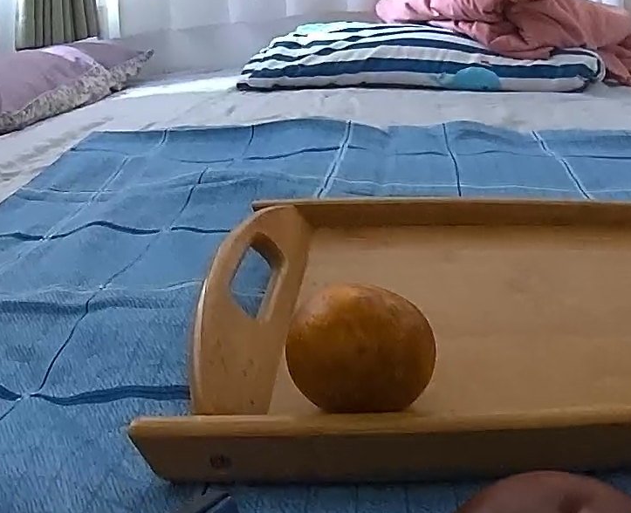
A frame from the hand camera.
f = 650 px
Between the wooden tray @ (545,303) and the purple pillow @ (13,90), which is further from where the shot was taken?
the purple pillow
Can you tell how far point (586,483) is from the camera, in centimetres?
14.2 centimeters
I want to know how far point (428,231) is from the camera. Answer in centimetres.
41.7 centimeters
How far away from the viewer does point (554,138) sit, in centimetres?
68.3 centimeters
